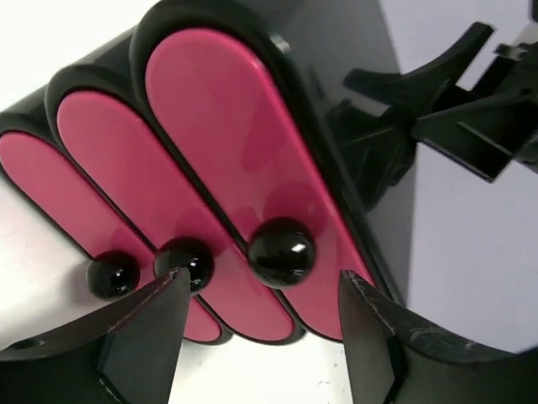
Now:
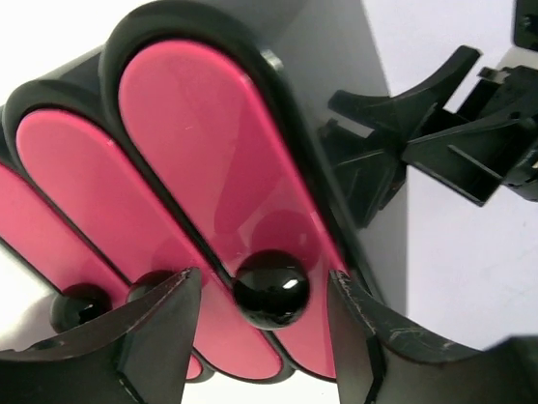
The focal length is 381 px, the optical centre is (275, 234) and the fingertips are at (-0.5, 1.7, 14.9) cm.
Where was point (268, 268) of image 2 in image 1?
[278, 233]
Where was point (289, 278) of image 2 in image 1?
[297, 243]
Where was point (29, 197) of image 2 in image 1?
[66, 171]
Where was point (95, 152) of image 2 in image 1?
[125, 129]
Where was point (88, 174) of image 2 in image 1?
[119, 149]
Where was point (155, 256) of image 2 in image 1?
[177, 224]
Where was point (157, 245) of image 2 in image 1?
[180, 213]
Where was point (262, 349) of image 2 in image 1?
[274, 309]
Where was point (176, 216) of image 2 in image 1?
[197, 187]
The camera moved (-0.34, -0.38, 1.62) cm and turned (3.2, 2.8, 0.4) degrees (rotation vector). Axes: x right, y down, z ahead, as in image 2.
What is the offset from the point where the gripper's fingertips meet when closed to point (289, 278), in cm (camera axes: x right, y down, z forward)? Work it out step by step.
Same point in image 1: (297, 243)
Lens distortion: small
Without the rotation = (297, 243) rotated by (-3.2, -2.8, -0.4) degrees = (279, 264)
Parallax in y = 264 - 278 = -14 px
Pixels from centre = 264 - 234 = 30 px
Depth = (focal length * move down - pixels from centre * move ahead) / parallax = (381 * (-0.38) - 30 * 1.62) / (-14) = (-144.78 - 48.6) / (-14) = -193.38 / (-14) = 13.8 cm
Right of the camera = (x - centre x) * depth / focal length = (289 - 275) * 13.8 / 381 = 0.5 cm
Down from the camera = (y - centre y) * depth / focal length = (278 - 234) * 13.8 / 381 = 1.6 cm
From the fingertips = (right, down, depth) - fingertips = (0.5, 1.6, 13.8) - (-0.5, 1.7, 14.9) = (1.0, -0.1, -1.1) cm
Would the fingertips close on that exact spot? yes
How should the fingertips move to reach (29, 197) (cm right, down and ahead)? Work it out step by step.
Same point in image 1: (66, 171)
Lens distortion: small, but the point shifts too little to triangulate reliably
Estimated depth ~ 16.9 cm
Right of the camera ~ -11.1 cm
Down from the camera ~ -1.7 cm
From the fingertips = (right, down, depth) - fingertips = (-11.1, -1.7, 16.9) - (-0.5, 1.7, 14.9) = (-10.6, -3.4, 2.0) cm
Would the fingertips close on that exact spot? no
